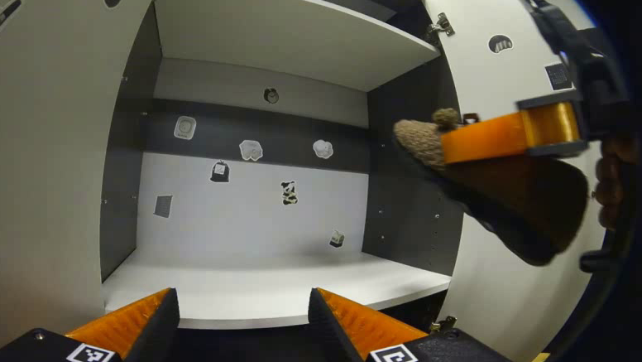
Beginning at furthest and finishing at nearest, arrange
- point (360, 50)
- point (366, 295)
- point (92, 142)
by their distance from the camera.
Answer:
point (360, 50)
point (366, 295)
point (92, 142)

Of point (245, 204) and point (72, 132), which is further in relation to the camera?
point (245, 204)

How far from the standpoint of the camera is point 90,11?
7.5 centimetres

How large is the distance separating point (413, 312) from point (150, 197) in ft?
1.754

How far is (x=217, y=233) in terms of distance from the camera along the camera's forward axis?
459mm

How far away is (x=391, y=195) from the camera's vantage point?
53.8cm

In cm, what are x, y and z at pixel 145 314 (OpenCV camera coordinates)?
(-8.4, 8.1, 9.8)

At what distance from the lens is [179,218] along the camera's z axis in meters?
0.425

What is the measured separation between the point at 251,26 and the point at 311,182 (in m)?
0.355

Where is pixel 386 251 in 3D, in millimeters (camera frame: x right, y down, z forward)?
(145, 163, 529)

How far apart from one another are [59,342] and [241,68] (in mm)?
555

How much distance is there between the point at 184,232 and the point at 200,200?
0.253ft

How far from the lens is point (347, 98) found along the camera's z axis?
1.950 feet

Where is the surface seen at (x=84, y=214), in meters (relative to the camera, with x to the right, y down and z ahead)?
(-0.161, 0.029, 0.128)

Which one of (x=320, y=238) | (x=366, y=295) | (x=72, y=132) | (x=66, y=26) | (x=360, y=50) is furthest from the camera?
(x=320, y=238)

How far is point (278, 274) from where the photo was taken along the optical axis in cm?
38.4

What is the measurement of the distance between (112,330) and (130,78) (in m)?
0.299

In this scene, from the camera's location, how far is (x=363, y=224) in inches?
23.92

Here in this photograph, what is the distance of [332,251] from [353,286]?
0.217m

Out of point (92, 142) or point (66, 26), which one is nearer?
point (66, 26)

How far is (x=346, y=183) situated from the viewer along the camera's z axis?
58.5 centimetres

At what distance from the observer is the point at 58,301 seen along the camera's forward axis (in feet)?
0.262

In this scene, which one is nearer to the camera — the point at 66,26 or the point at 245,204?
the point at 66,26
